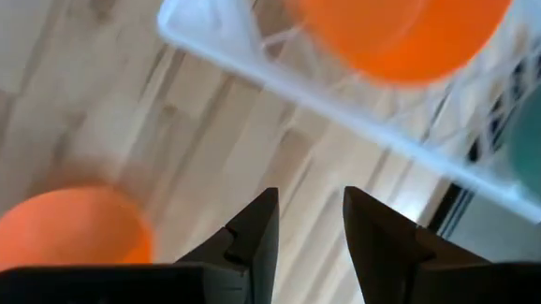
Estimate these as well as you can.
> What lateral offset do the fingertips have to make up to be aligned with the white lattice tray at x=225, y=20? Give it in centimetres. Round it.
4 centimetres left
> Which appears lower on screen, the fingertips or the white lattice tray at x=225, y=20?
the fingertips
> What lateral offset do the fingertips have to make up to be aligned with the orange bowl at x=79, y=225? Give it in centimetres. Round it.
21 centimetres left
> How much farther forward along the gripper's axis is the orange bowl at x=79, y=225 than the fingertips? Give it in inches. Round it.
approximately 6 inches
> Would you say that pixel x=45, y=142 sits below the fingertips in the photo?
no
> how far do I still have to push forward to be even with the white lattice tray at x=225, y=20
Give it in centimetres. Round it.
approximately 7 centimetres
